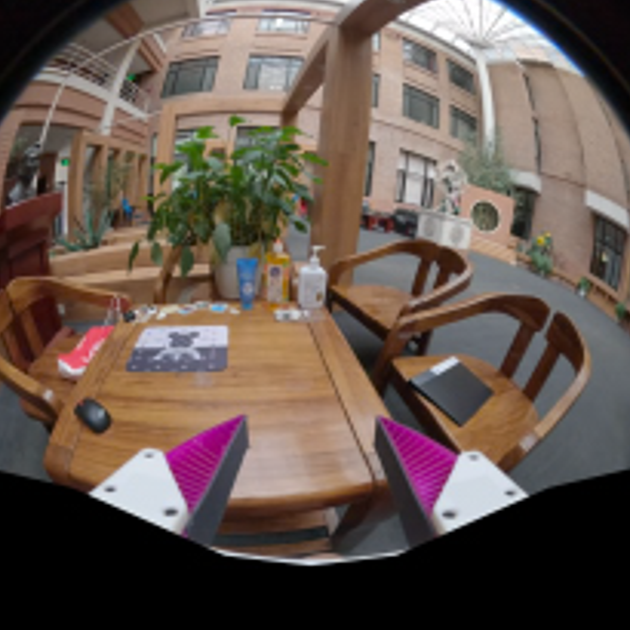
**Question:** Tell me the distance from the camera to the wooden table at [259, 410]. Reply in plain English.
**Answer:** The wooden table at [259, 410] sits 1.5 feet from the camera.

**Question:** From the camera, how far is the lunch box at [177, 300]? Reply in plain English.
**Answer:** I'd need a view that shows the lunch box, and this one doesn't.

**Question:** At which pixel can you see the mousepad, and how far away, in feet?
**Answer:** [179, 348], 2.0 feet

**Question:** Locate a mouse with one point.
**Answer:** [93, 416]

